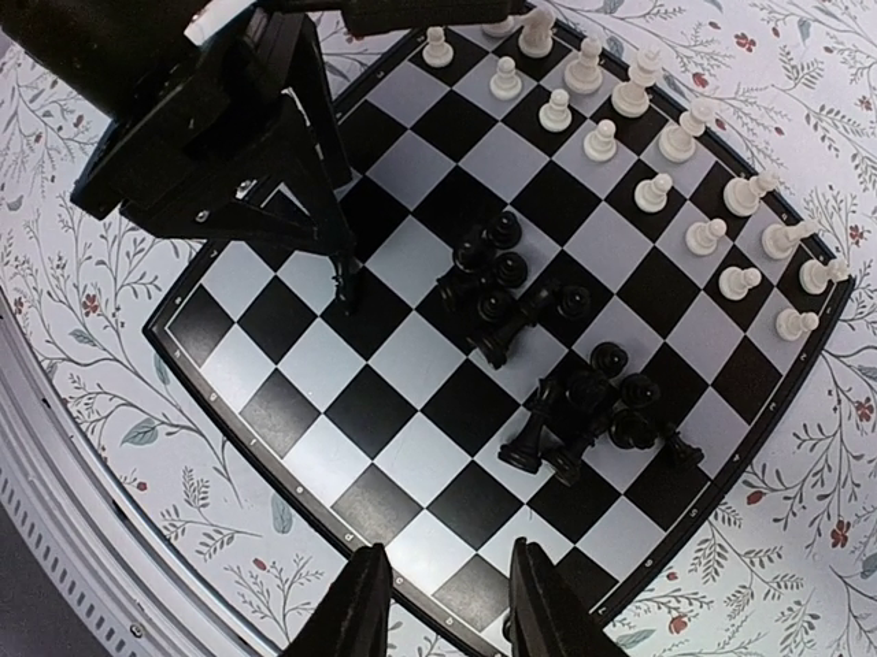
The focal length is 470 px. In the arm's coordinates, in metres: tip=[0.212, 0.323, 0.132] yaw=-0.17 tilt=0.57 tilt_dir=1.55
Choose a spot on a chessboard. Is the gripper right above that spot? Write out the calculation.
Chessboard: at (373, 416)
Where the gripper would land: (468, 474)
Gap right in the image ~ -0.041 m
Gap up in the image ~ 0.025 m
Image right, in the arm's axes = (cos(yaw), sin(yaw)) = (cos(-0.17), sin(-0.17)) = (0.986, -0.169)
Image up, in the arm's axes = (-sin(yaw), cos(yaw)) = (0.169, 0.986)
Move = gap right * image right + gap up * image up = -0.041 * (0.986, -0.169) + 0.025 * (0.169, 0.986) = (-0.036, 0.032) m
Goal = tip + move = (0.212, 0.323) + (-0.036, 0.032) = (0.176, 0.355) m
Distance to move = sqrt((-0.036)**2 + 0.032**2) = 0.048 m
Lined up (within 0.02 m)? 0.048 >= 0.02, so no
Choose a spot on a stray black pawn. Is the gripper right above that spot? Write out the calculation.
Stray black pawn: at (518, 452)
Where the gripper would land: (468, 474)
Gap right in the image ~ 0.021 m
Gap up in the image ~ 0.012 m
Image right, in the arm's axes = (cos(yaw), sin(yaw)) = (cos(-0.17), sin(-0.17)) = (0.986, -0.169)
Image up, in the arm's axes = (-sin(yaw), cos(yaw)) = (0.169, 0.986)
Move = gap right * image right + gap up * image up = 0.021 * (0.986, -0.169) + 0.012 * (0.169, 0.986) = (0.023, 0.008) m
Goal = tip + move = (0.212, 0.323) + (0.023, 0.008) = (0.235, 0.331) m
Distance to move = sqrt(0.023**2 + 0.008**2) = 0.024 m
Lined up (within 0.02 m)? 0.024 >= 0.02, so no
